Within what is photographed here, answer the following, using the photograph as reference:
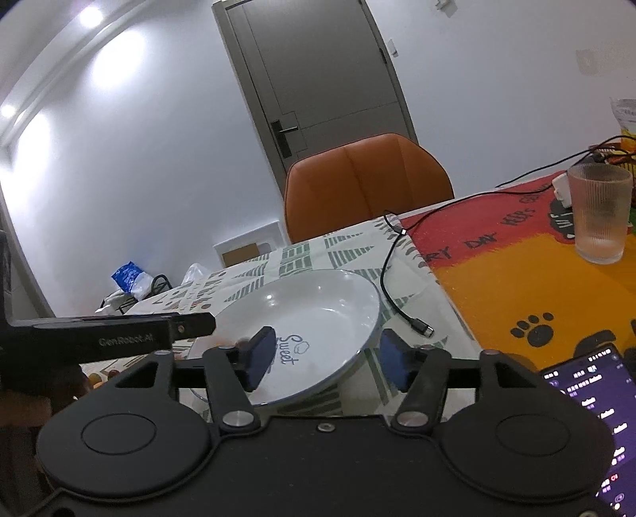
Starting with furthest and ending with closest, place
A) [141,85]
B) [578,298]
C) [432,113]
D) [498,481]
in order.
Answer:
[141,85], [432,113], [578,298], [498,481]

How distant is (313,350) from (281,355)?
1.40 inches

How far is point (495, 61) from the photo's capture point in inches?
25.08

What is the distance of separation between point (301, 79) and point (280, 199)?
74.8 centimetres

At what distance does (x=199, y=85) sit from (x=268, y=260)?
60.93 inches

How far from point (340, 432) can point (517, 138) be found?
3.272ft

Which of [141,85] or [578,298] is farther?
[141,85]

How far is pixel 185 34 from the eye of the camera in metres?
1.312

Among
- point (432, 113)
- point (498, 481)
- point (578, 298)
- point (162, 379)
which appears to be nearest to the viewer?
point (498, 481)

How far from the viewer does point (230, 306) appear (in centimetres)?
35.3

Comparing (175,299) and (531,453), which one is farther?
(175,299)

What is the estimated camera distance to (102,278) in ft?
6.222

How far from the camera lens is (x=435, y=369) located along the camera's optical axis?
7.8cm

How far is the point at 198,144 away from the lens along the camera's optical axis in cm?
160.6

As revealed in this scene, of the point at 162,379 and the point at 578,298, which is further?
the point at 578,298

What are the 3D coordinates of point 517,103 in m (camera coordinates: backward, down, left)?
(-0.649, -0.469, -0.566)

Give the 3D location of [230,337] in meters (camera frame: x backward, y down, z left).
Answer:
(-0.324, 0.087, 0.112)

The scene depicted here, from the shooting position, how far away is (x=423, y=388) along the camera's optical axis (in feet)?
0.226

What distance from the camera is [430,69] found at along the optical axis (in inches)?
42.20

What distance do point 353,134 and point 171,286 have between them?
1605 mm

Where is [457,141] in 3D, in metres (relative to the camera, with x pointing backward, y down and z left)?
(-1.157, -0.540, -0.586)

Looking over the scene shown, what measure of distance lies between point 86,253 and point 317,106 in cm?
207.8

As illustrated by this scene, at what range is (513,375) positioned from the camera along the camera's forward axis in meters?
0.071
